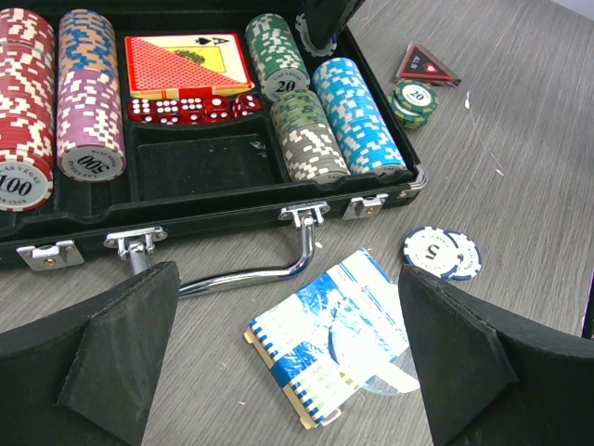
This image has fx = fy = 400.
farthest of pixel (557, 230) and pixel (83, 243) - pixel (557, 230)
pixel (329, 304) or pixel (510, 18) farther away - pixel (510, 18)
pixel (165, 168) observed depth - 28.6 centimeters
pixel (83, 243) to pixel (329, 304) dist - 14.6 centimeters
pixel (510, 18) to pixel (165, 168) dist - 47.2 centimeters
